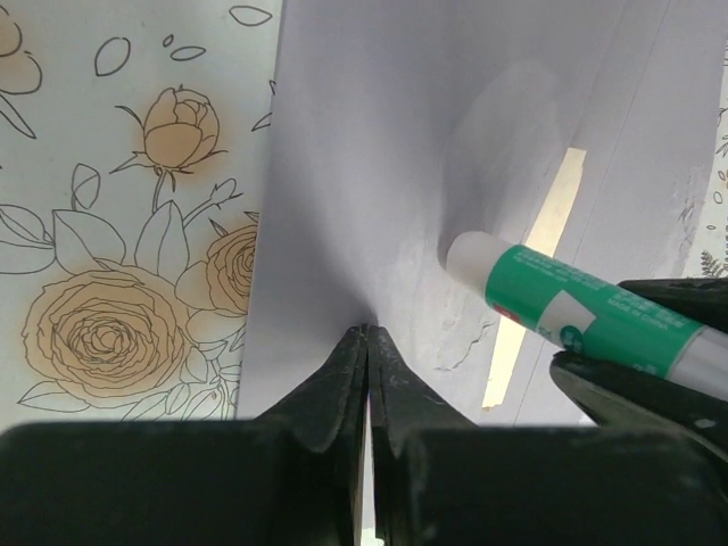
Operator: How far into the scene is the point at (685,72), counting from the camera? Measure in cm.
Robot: 15.5 cm
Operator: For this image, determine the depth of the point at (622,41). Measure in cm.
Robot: 14.3 cm
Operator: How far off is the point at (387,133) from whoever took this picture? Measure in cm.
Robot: 13.0 cm
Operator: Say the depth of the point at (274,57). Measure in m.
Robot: 0.115 m
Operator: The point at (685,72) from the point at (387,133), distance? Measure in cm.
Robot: 10.4 cm
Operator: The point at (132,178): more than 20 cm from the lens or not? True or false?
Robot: False
